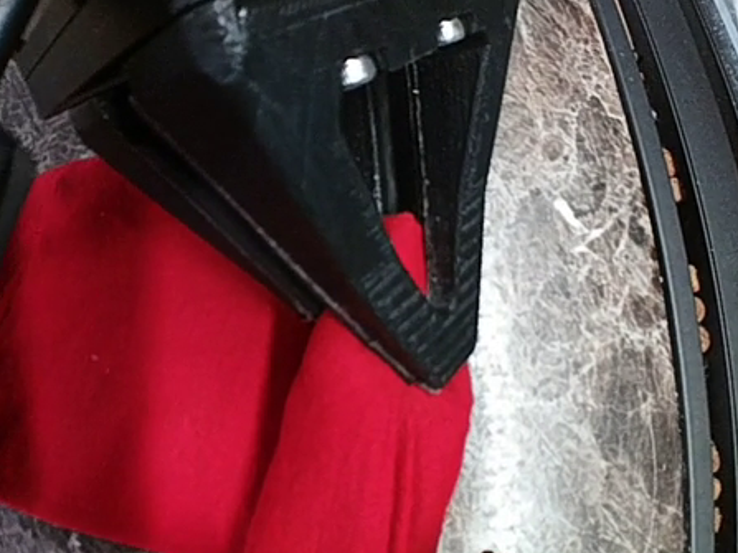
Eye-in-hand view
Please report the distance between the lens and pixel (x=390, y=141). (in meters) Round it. 0.10 m
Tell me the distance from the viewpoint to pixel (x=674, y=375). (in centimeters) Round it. 13 cm
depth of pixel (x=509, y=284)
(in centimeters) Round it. 13 cm
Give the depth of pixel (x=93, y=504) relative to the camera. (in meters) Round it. 0.11 m
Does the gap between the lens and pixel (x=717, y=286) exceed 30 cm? no
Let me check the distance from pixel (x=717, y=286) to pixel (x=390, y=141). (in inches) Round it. 4 in
